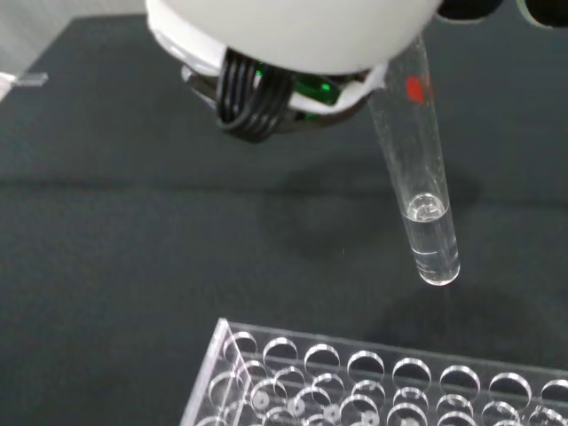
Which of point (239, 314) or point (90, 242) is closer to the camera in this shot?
point (239, 314)

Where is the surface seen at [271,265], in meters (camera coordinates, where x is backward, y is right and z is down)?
(-0.440, -0.013, 0.042)

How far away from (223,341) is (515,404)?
0.563 ft

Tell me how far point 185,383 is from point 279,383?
0.229ft

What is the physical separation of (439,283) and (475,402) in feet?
0.329

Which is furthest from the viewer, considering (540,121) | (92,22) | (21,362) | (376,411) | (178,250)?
(92,22)

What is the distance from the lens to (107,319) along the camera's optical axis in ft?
1.402

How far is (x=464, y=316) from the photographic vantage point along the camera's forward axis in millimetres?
386

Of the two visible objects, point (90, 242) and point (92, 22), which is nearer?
point (90, 242)

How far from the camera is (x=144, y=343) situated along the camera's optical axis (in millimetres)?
408

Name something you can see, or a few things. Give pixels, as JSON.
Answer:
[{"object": "clear test tube", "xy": [416, 191]}]

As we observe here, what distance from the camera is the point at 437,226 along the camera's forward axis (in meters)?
0.330

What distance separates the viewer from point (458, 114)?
1.747 ft

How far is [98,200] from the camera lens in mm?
522

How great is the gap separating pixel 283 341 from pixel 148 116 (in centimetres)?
37.1

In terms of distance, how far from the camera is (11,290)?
0.461 meters

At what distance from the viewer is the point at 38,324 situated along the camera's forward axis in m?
0.433

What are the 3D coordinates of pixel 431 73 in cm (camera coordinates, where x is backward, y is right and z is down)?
(-58.7, 15.6, -15.2)
